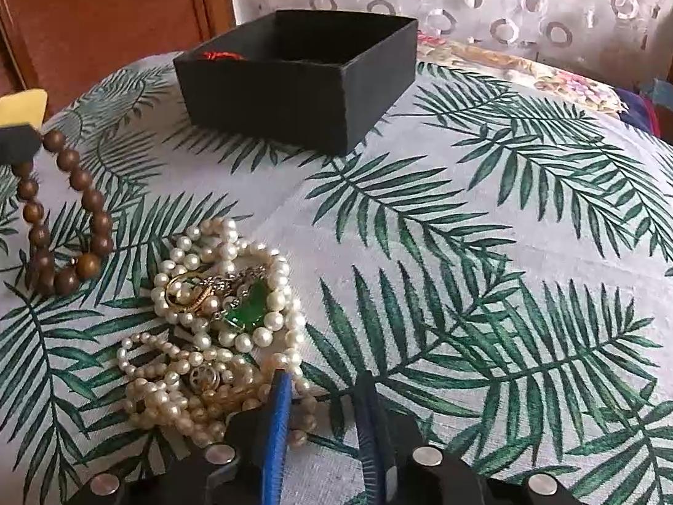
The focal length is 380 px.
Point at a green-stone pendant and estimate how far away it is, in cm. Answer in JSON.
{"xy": [248, 314], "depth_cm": 14.4}
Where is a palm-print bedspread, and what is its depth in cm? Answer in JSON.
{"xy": [538, 278], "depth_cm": 15.0}
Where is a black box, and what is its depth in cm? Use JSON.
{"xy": [316, 78], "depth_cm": 17.2}
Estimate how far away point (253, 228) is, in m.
0.181
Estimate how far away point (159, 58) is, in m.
0.386
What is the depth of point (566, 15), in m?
1.173
